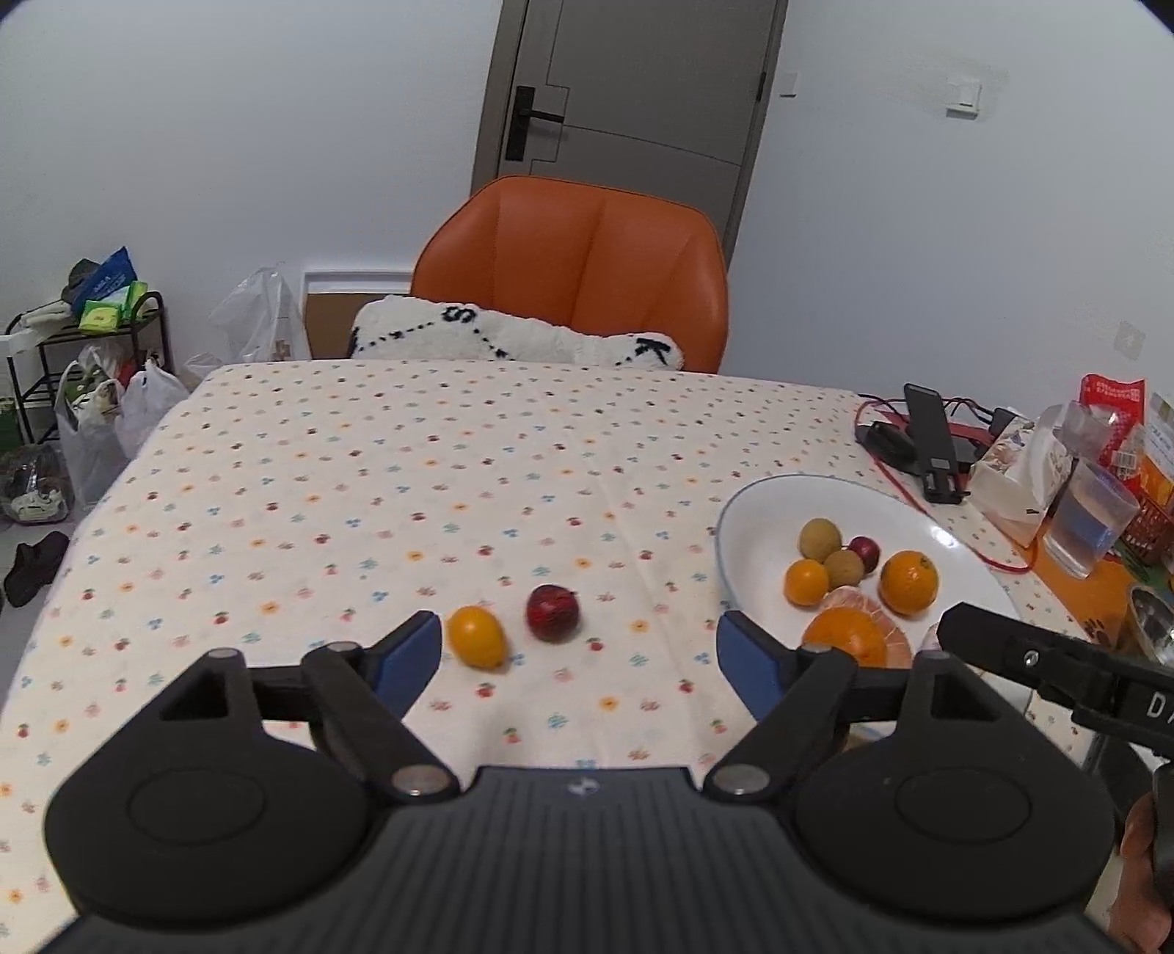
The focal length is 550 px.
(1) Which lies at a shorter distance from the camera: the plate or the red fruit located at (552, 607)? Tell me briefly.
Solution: The red fruit is nearer the lens.
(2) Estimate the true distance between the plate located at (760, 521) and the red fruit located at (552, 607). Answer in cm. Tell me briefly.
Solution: About 14 centimeters apart.
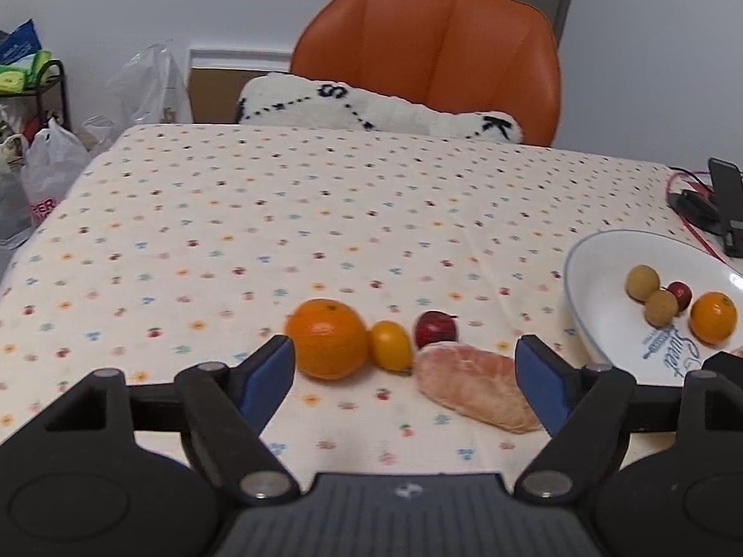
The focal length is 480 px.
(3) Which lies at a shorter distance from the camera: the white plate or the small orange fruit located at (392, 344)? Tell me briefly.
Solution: The small orange fruit is nearer the lens.
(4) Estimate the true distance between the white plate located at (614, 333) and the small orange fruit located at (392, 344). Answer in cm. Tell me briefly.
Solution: About 16 centimeters apart.
